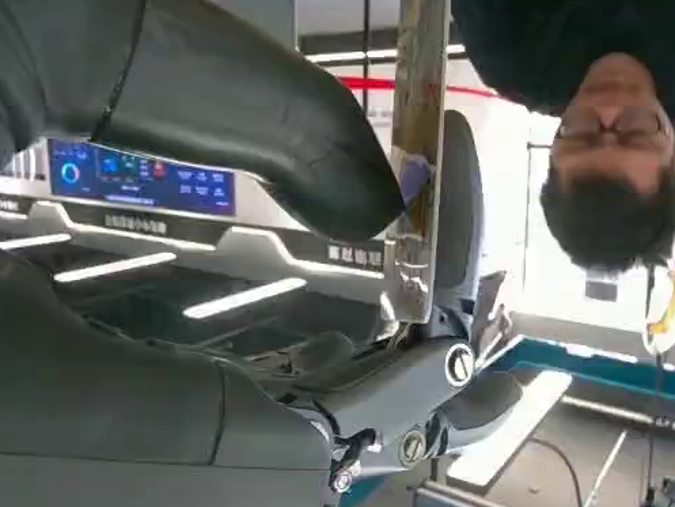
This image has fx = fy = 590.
Operator: Of the spot at 285,25 and the spot at 580,27, which has the smaller depth?
1. the spot at 285,25
2. the spot at 580,27
Robot: 2
Operator: Say the depth of the spot at 652,55.
1. 0.52 meters
2. 0.77 meters
Robot: 2
Operator: From this vantage point, how far off is the spot at 543,26?
1. 1.27 meters
2. 0.82 meters
Robot: 2
Operator: The spot at 545,71: more than 0.3 meters from the lens or not?
1. Yes
2. No
Robot: 1
Operator: Is the spot at 488,31 less than 1 meter away from where the picture was taken?
1. Yes
2. No
Robot: 1
